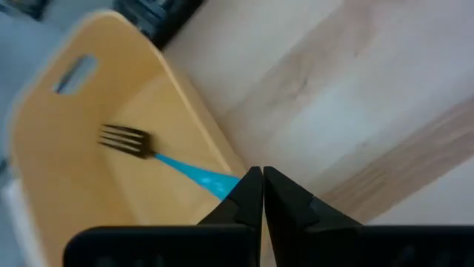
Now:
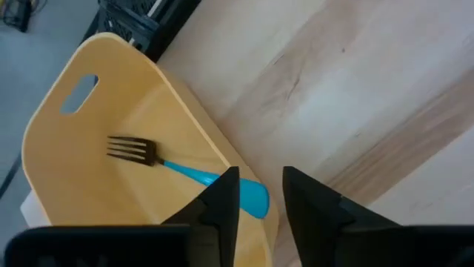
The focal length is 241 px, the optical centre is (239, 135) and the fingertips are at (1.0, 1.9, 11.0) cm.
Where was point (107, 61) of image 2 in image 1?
[109, 44]
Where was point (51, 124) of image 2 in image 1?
[45, 106]
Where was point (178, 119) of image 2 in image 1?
[176, 111]
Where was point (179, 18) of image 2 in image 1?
[188, 9]
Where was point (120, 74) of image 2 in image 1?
[122, 59]
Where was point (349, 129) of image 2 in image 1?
[356, 138]
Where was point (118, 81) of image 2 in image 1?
[120, 67]
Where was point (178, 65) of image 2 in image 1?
[183, 57]
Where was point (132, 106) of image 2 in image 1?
[131, 94]
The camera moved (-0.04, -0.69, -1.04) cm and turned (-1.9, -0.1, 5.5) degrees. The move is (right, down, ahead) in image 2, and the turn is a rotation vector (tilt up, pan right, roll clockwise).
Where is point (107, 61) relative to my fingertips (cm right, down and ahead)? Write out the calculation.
Match in image 1: (109, 44)
Lens distortion: small
Without the rotation = (109, 44) rotated by (1.9, 0.1, -5.5) degrees = (99, 48)
Parallax in y = 48 − 61 = -13 px
Pixels from centre = 48 − 135 = -87 px
Depth = (focal length × move down − pixels from centre × move ahead) ÷ parallax = (241 × (-0.69) − (-87) × (-1.04)) ÷ (-13) = (-166.29 − 90.48) ÷ (-13) = -256.77 ÷ (-13) = 19.8 cm
Right of the camera ≈ -11.1 cm
Down from the camera ≈ -6.1 cm
Offset = (right, down, depth) − fingertips = (-11.1, -6.1, 19.8) − (1.0, 1.9, 11.0) = (-12.1, -8.0, 8.8) cm
Between the fingers? no
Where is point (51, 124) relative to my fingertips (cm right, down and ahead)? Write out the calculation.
Match in image 1: (45, 106)
Lens distortion: small
Without the rotation = (45, 106) rotated by (1.9, 0.1, -5.5) degrees = (43, 117)
Parallax in x = 43 − 51 = -8 px, too small to triangulate
Depth ≈ 21.0 cm
Right of the camera ≈ -16.6 cm
Down from the camera ≈ -0.9 cm
Offset = (right, down, depth) − fingertips = (-16.6, -0.9, 21.0) − (1.0, 1.9, 11.0) = (-17.6, -2.8, 10.0) cm
Between the fingers? no
